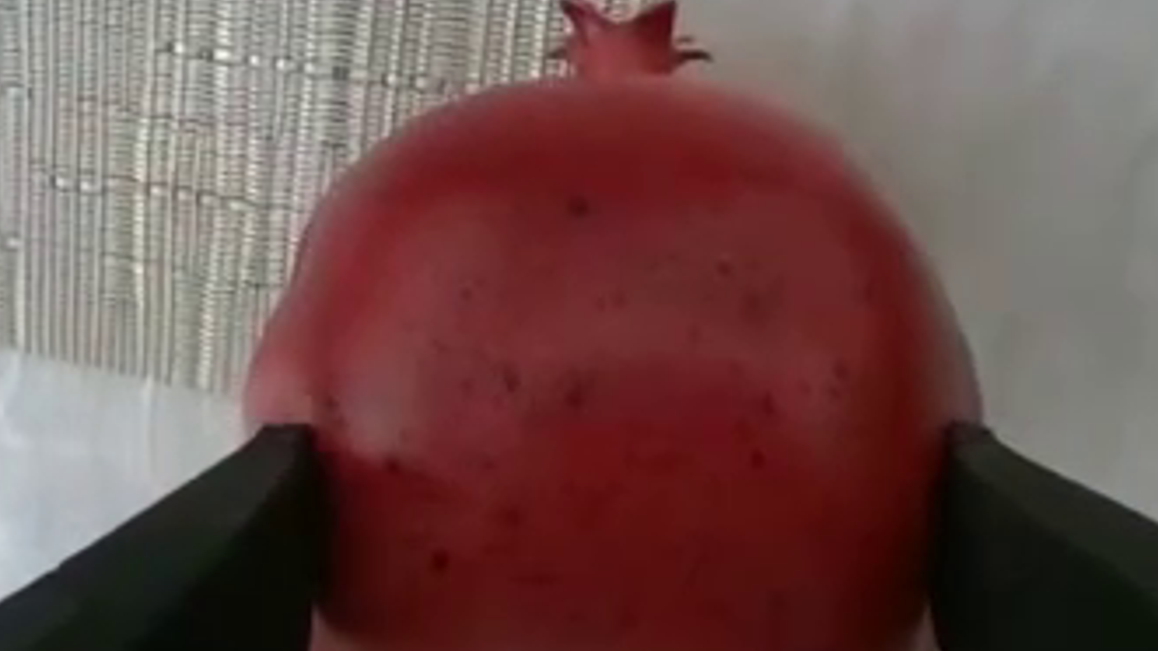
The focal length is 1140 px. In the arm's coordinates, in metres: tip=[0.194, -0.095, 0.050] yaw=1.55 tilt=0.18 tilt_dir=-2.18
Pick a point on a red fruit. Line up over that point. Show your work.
Red fruit: pixel (613, 358)
Spot straight below the gripper: (621, 477)
Offset right in the image: about 0.000 m
Offset up in the image: about 0.016 m
Image right, in the arm's axes = (cos(yaw), sin(yaw)) = (cos(1.55), sin(1.55)) = (0.021, 1.000)
Image up, in the arm's axes = (-sin(yaw), cos(yaw)) = (-1.000, 0.021)
Move = offset right * image right + offset up * image up = 0.000 * (0.021, 1.000) + 0.016 * (-1.000, 0.021) = (-0.016, 0.000) m
New position = tip + move = (0.194, -0.095) + (-0.016, 0.000) = (0.178, -0.095) m
Length of the move = sqrt((-0.016)^2 + 0.000^2) = 0.016 m
Lined up to begin with (within 0.02 m)? 0.016 < 0.02, so yes
